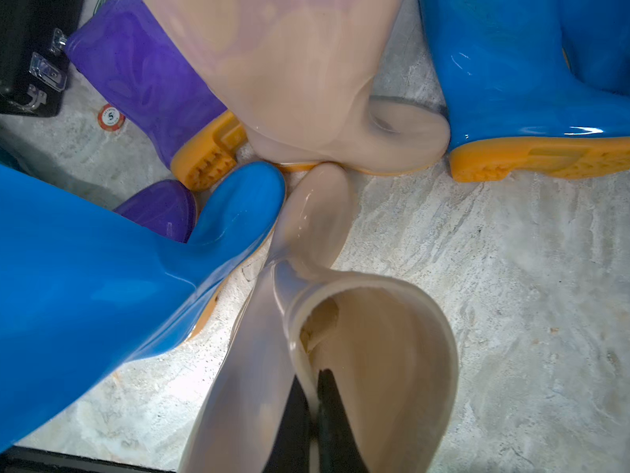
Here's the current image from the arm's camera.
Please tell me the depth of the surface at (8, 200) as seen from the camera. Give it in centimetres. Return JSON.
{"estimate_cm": 10.8}
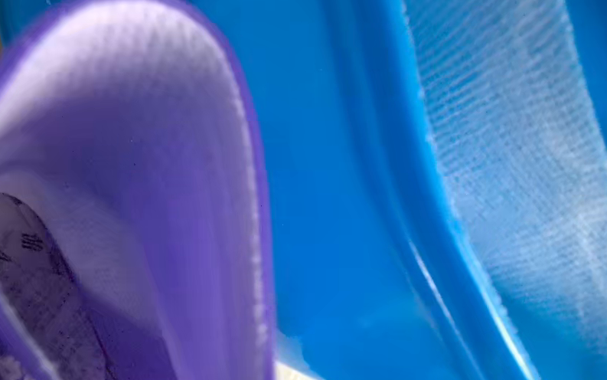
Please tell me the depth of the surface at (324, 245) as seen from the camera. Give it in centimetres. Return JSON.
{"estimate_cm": 14.8}
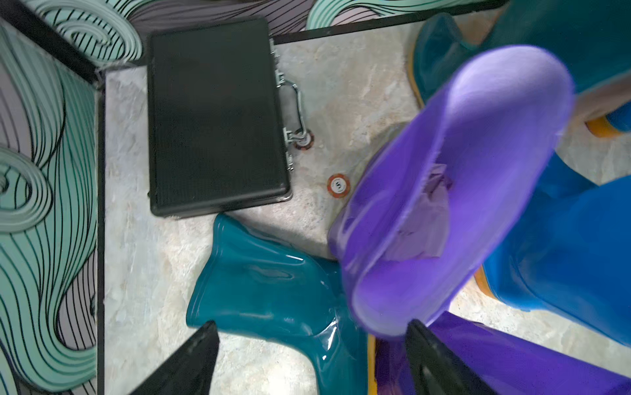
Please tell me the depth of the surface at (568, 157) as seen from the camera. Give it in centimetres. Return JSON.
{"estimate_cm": 39.0}
